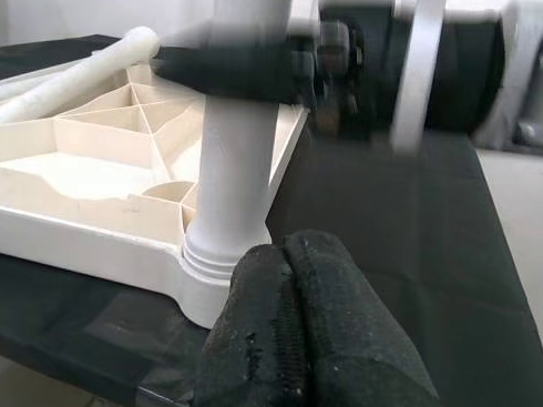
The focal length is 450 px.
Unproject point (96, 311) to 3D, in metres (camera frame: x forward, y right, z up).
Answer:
(0.247, -0.099, -0.061)

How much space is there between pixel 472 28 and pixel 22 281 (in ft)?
0.856

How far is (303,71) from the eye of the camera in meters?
0.165

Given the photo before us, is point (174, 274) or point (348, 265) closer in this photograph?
point (348, 265)

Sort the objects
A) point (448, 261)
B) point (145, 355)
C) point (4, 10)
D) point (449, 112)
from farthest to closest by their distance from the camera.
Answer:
point (4, 10), point (448, 261), point (145, 355), point (449, 112)

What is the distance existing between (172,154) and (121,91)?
139 mm

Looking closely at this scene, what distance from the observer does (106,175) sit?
0.367m

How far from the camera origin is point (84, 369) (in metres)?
0.215

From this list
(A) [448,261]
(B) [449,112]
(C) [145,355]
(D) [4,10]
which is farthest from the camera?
(D) [4,10]

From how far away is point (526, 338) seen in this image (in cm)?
26.8

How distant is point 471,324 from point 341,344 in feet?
0.814

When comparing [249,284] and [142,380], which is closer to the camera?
[249,284]

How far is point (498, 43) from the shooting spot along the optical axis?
0.503 feet

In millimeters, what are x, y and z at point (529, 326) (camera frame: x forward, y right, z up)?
(280, 160, -77)

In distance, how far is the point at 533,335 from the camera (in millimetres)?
273

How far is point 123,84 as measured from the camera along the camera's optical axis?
51.2 centimetres

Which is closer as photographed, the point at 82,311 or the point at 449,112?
the point at 449,112

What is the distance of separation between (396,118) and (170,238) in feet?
0.467

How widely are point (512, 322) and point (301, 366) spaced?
271 millimetres

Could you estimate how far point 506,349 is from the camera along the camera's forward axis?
0.258 metres

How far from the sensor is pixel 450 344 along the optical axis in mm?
256

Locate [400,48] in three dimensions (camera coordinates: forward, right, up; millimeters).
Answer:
(160, 46, 55)

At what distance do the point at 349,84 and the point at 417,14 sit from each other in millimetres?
32
